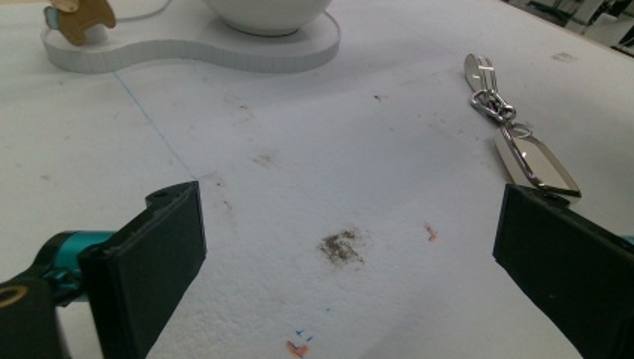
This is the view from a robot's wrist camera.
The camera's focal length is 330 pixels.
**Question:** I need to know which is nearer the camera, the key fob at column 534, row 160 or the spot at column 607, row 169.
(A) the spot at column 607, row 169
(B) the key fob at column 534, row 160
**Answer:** (B)

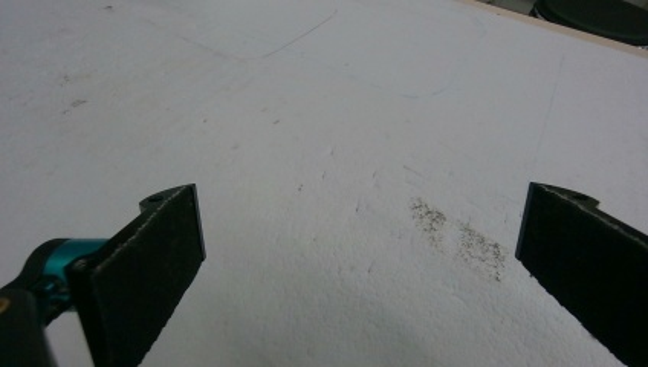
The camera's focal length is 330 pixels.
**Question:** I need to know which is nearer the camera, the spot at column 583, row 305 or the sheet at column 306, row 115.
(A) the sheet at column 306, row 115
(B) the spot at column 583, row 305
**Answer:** (B)

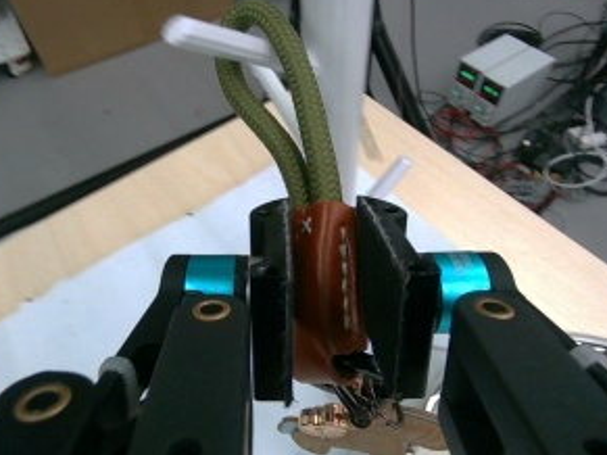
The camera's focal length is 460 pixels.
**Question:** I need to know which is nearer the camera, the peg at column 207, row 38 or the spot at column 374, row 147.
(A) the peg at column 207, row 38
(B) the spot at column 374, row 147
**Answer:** (A)

